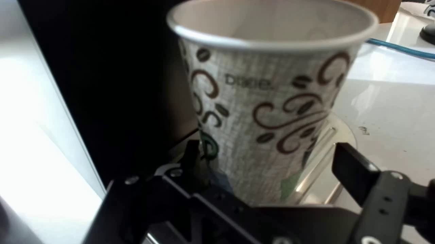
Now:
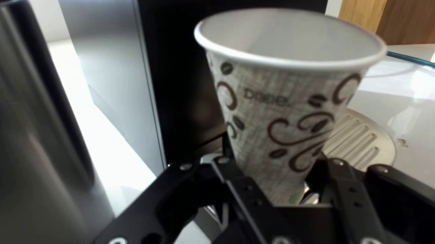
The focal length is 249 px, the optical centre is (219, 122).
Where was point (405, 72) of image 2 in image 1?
[364, 54]
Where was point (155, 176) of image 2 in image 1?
[98, 198]
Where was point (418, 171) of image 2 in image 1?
[379, 160]
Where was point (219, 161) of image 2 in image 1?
on the gripper
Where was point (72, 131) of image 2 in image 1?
out of view
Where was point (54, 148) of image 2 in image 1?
out of view
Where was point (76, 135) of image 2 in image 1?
out of view
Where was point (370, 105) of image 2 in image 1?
hidden
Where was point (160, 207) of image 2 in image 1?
on the gripper
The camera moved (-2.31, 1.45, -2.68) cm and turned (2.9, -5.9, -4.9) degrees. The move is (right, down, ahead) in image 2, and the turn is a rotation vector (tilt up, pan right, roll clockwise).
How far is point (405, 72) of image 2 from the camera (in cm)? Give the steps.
In image 1: (364, 54)
Lens distortion: small
Without the rotation = (364, 54) rotated by (-2.9, 5.9, 4.9) degrees = (404, 78)
Parallax in y = 78 - 72 = 6 px, too small to triangulate
Depth: about 46.2 cm
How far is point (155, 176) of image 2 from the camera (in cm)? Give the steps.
In image 1: (98, 198)
Lens distortion: small
Without the rotation = (98, 198) rotated by (-2.9, 5.9, 4.9) degrees = (120, 199)
Parallax in x = 120 - 155 = -35 px
Pixels from centre = 120 - 219 = -99 px
Depth = (focal length * move right - pixels from centre * move ahead) / parallax = (249 * (-2.31) - (-99) * (-2.68)) / (-35) = (-575.19 - 265.32) / (-35) = -840.51 / (-35) = 24.0 cm
